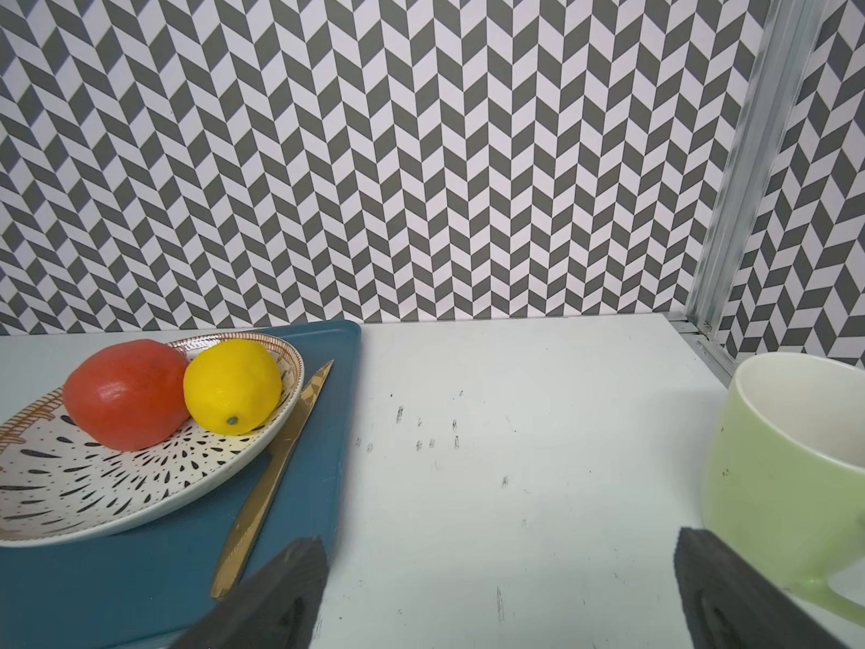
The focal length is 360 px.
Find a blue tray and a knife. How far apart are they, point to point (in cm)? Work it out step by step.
Blue tray: pixel (110, 591), depth ≈ 20.8 cm
Knife: pixel (247, 525), depth ≈ 22.9 cm
Offset in the image plane ≈ 7.2 cm
Depth offset = 22.9 - 20.8 = 2.1 cm
Straight-line distance = √(offset in the image plane² + depth offset²) = √(7.2² + 2.1²) = 7.5 cm
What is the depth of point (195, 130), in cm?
38.7
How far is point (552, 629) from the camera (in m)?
0.192
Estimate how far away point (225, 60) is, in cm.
35.7
